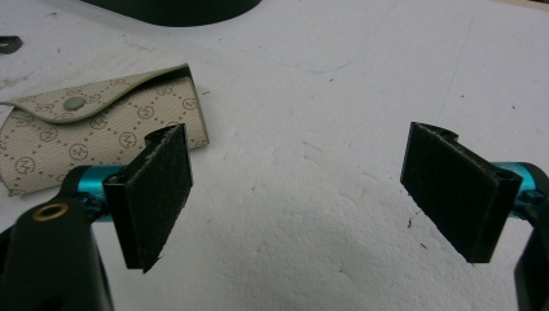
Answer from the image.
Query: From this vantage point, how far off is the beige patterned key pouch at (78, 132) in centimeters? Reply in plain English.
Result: The z-distance from the camera to the beige patterned key pouch at (78, 132) is 14.3 cm.
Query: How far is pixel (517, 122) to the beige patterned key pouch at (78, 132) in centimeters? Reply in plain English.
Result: The distance separating pixel (517, 122) and the beige patterned key pouch at (78, 132) is roughly 25.4 cm.
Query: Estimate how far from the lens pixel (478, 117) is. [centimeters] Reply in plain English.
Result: Measured from the camera, pixel (478, 117) is 17.7 cm away.
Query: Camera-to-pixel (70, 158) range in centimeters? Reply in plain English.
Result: In this image, the depth of pixel (70, 158) is roughly 14.2 cm.
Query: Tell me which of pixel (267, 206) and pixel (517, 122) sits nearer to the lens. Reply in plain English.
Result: Between pixel (267, 206) and pixel (517, 122), the lens is nearest to pixel (267, 206).
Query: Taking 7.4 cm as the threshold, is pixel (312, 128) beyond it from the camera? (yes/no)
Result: Yes
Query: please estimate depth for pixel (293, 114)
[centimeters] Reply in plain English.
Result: The camera depth at pixel (293, 114) is 18.3 cm.
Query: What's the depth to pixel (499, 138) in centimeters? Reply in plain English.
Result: Relative to the camera, pixel (499, 138) sits at a depth of 16.6 cm.
